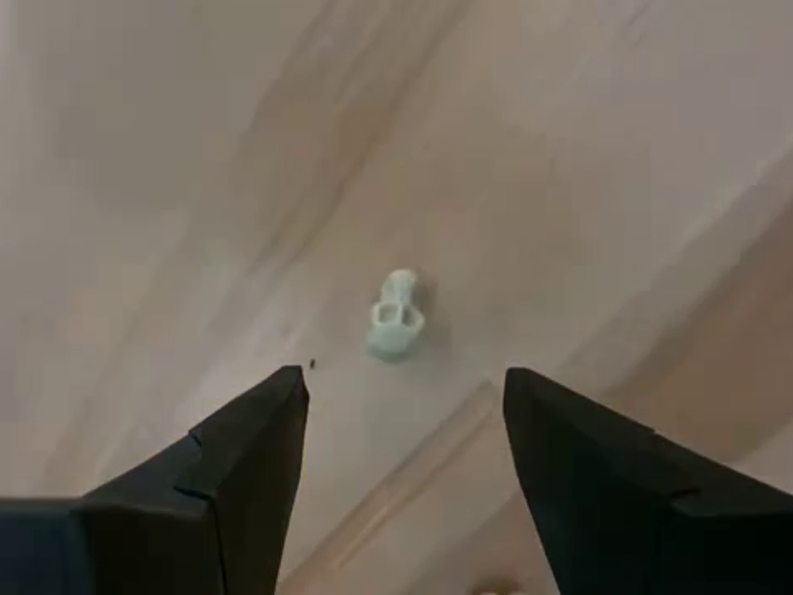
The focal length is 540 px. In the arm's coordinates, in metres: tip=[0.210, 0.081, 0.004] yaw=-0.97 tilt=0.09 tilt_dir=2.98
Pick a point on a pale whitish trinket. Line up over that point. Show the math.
Pale whitish trinket: pixel (394, 314)
Going straight down, the gripper lands at: (411, 340)
Offset right in the image ≈ -0.004 m
Offset up in the image ≈ 0.006 m
Image right, in the arm's axes = (cos(yaw), sin(yaw)) = (cos(-0.97), sin(-0.97)) = (0.565, -0.825)
Image up, in the arm's axes = (-sin(yaw), cos(yaw)) = (0.825, 0.565)
Move = offset right × image right + offset up × image up = -0.004 × (0.565, -0.825) + 0.006 × (0.825, 0.565) = (0.003, 0.007) m
Target = tip + move = (0.210, 0.081) + (0.003, 0.007) = (0.213, 0.088) m
Distance to move = √(0.003² + 0.007²) = 0.008 m
Lined up already (within 0.02 m)? 0.008 < 0.02, so yes
